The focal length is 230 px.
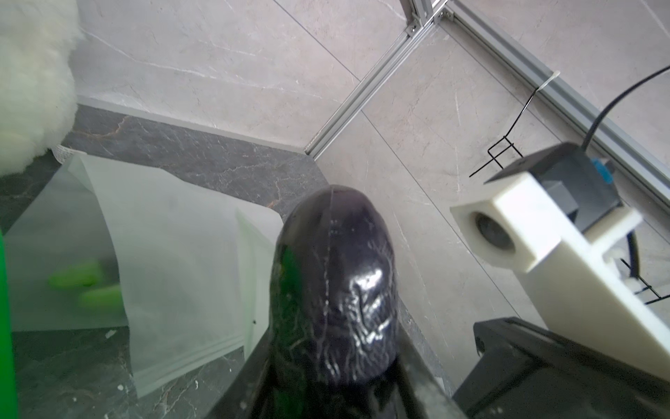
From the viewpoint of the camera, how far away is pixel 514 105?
0.491 metres

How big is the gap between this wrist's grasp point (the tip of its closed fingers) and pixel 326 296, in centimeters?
4.5

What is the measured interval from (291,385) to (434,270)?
1.955 ft

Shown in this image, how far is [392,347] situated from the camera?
6.4cm

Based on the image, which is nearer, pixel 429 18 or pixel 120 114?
pixel 120 114

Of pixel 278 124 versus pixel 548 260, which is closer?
pixel 548 260

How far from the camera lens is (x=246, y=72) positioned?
0.415m

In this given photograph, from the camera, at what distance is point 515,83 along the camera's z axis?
1.598 feet

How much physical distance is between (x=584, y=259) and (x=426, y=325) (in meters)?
0.601

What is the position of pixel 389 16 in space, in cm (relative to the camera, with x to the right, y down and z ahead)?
(11.8, -36.9, 50.4)

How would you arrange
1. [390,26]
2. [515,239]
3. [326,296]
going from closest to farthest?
[326,296] → [515,239] → [390,26]

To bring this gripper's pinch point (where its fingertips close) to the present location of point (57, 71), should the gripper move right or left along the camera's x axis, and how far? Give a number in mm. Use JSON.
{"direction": "left", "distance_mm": 218}

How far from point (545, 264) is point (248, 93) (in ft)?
1.590

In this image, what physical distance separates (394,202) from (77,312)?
0.577 m

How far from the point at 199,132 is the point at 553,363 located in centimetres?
47.2

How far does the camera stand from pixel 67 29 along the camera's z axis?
18.4cm

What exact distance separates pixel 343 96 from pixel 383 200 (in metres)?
0.283

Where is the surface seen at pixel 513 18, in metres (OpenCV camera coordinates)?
(0.370, -0.351, 0.484)

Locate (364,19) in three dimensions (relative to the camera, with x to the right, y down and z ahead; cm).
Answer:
(6.2, -34.1, 47.2)

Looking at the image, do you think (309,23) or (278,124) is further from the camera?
(278,124)

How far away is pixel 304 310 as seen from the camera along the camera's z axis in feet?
0.196

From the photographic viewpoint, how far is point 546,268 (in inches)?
3.80

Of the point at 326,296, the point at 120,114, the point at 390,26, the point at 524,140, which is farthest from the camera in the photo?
the point at 390,26

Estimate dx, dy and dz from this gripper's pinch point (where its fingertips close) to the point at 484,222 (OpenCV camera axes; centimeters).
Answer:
(6.4, -4.1, 0.5)

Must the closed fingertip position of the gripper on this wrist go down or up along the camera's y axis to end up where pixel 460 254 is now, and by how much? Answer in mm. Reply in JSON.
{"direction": "down", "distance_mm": 69}

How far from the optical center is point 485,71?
0.512 m

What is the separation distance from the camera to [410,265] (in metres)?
0.610
